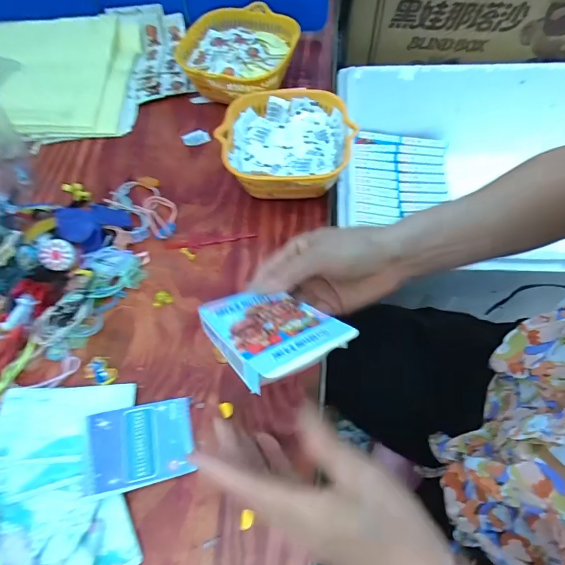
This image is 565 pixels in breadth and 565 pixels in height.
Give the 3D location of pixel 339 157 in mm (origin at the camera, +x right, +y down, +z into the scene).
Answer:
(65, -140, 427)

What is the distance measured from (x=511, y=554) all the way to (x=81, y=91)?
0.684m

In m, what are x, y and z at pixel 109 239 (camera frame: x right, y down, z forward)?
(-0.190, -0.048, 0.417)

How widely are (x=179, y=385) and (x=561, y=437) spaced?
11.32 inches

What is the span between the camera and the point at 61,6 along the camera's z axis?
23.98 inches

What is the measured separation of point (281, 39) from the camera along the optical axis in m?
0.528

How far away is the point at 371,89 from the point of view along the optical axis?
690 mm

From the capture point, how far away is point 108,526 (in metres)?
0.294

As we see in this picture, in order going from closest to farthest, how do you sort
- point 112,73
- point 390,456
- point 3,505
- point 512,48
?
point 3,505 → point 390,456 → point 112,73 → point 512,48

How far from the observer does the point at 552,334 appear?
25.4 centimetres

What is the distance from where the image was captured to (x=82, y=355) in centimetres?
36.5

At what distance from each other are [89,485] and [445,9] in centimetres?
81.0

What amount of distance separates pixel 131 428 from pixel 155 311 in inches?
4.40

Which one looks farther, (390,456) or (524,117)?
(524,117)

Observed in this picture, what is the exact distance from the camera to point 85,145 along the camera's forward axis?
0.507m

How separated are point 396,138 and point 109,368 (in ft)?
2.247

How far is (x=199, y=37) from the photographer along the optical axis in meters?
0.539

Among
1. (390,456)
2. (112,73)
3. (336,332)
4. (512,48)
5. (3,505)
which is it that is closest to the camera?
(336,332)

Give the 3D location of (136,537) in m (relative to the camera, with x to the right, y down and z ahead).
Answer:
(-0.113, 0.198, 0.295)

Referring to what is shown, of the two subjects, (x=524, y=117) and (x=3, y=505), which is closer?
(x=3, y=505)

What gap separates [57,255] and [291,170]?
26.2 cm

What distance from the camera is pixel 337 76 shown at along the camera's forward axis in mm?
679
